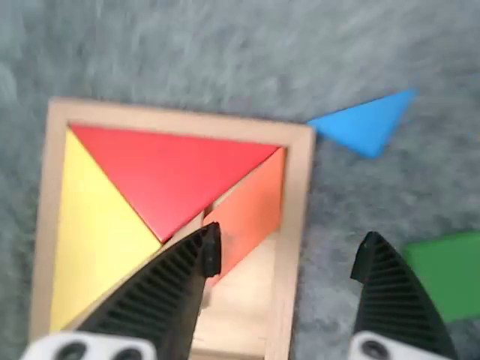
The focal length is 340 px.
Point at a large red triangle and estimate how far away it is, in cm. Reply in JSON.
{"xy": [168, 169], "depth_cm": 15.3}
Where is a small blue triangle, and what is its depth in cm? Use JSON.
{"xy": [367, 123], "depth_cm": 14.8}
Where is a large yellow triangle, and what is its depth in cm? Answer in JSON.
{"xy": [90, 217], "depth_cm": 15.4}
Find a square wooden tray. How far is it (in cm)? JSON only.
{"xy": [298, 188], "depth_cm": 15.1}
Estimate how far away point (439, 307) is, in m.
0.15
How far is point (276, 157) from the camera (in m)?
0.15
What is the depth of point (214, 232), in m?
0.12
